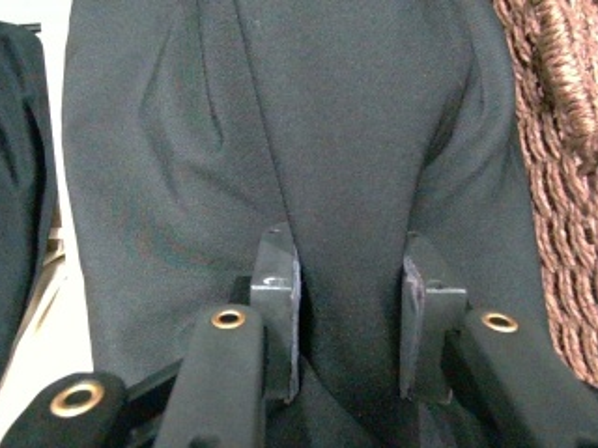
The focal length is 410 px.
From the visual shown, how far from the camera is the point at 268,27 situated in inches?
3.64

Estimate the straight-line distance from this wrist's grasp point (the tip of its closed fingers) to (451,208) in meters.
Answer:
0.050

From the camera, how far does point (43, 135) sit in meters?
0.290

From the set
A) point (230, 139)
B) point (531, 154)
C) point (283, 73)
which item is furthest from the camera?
point (531, 154)

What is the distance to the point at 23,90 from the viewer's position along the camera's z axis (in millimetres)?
296

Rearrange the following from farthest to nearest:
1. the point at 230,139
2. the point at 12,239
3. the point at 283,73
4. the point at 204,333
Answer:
the point at 12,239
the point at 230,139
the point at 283,73
the point at 204,333

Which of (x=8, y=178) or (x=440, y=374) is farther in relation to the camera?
(x=8, y=178)

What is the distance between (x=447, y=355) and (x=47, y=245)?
0.300 metres

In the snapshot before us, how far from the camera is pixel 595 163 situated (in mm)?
169

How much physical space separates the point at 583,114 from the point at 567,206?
0.043m

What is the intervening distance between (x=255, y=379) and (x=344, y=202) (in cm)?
4.7

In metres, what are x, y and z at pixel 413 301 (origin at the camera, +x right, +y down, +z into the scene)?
(0.023, 0.015, 0.081)

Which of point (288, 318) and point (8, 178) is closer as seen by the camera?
point (288, 318)

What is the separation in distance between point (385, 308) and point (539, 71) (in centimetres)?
17.0

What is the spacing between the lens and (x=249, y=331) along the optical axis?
70 mm

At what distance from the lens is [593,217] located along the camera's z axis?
176mm

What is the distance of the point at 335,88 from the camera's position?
0.093 metres

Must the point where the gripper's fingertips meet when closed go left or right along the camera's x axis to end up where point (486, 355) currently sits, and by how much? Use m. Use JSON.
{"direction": "right", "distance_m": 0.021}

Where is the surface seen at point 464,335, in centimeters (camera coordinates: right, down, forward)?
(2.9, 2.0, 7.1)

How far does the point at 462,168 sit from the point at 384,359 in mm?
75

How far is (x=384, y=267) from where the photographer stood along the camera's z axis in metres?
0.092

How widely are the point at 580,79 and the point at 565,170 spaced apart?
0.134ft

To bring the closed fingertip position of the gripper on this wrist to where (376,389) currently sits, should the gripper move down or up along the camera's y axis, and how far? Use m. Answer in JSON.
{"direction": "down", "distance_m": 0.032}

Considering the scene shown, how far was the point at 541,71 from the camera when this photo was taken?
7.67 inches

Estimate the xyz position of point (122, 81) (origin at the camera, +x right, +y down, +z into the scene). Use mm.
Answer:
(-66, -54, 151)

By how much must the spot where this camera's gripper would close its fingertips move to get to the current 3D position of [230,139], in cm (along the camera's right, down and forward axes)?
(-3.1, -3.5, 2.3)
